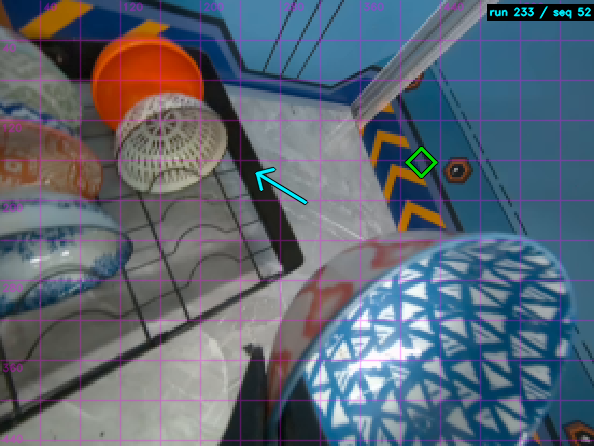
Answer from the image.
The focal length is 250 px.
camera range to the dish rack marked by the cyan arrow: 0.298 metres
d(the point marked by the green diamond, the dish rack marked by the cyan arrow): 0.377 metres
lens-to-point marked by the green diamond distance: 0.526 metres
